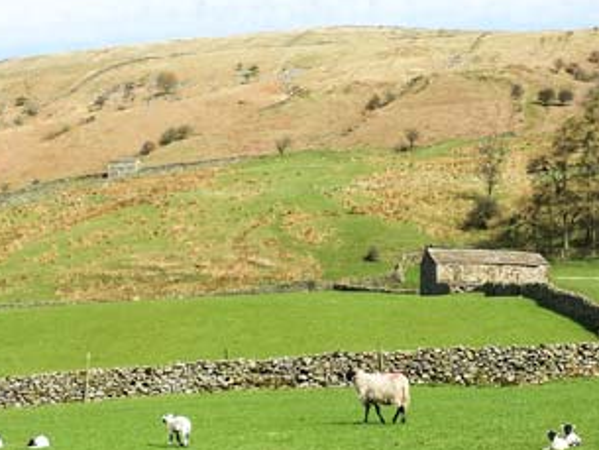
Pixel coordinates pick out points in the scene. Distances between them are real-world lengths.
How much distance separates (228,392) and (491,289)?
27568mm

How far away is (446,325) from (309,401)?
1698 centimetres

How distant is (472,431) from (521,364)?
47.5 ft

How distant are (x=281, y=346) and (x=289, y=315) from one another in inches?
255

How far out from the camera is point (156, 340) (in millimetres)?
48499

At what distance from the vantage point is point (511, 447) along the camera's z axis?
73.5ft

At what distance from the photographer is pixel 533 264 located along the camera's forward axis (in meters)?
66.6

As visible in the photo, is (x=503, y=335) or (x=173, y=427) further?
(x=503, y=335)

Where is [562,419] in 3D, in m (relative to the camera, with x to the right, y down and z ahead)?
(7.19, 5.32, 26.89)

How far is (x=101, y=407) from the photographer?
3612 cm

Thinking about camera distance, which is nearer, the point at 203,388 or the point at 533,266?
the point at 203,388

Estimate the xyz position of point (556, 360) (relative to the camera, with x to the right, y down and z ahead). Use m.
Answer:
(10.15, 5.35, 38.87)

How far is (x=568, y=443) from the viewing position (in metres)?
21.5

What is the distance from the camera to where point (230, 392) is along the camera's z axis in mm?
39493

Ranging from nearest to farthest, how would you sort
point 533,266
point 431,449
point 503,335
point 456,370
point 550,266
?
point 431,449 < point 456,370 < point 503,335 < point 533,266 < point 550,266

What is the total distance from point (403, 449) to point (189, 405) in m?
14.2

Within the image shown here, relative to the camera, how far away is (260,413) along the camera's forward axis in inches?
1236

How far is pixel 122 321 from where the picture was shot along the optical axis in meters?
52.5

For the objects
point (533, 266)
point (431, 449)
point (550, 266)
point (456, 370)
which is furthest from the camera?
point (550, 266)

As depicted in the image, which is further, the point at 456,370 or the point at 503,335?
the point at 503,335

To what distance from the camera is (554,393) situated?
33.8 metres

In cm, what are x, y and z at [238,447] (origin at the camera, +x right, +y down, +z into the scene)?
(-148, 542, 2415)

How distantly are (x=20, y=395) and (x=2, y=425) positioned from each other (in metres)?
6.57
